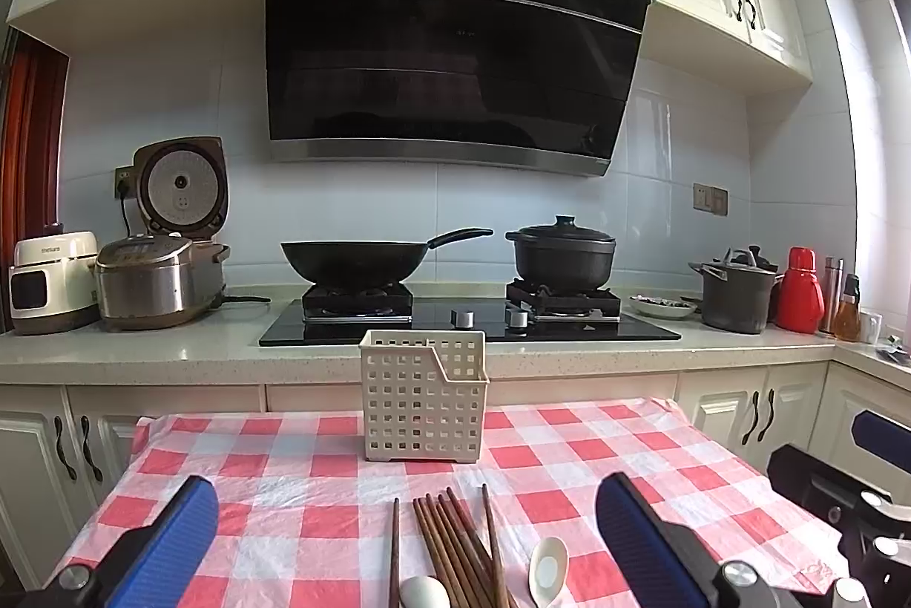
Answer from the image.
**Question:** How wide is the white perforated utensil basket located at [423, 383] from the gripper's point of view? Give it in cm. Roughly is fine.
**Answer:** 14

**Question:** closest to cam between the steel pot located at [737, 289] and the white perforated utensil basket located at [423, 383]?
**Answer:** white perforated utensil basket

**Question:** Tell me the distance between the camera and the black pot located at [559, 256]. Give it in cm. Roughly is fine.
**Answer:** 89

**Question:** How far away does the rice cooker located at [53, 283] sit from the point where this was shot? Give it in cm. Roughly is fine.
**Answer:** 78

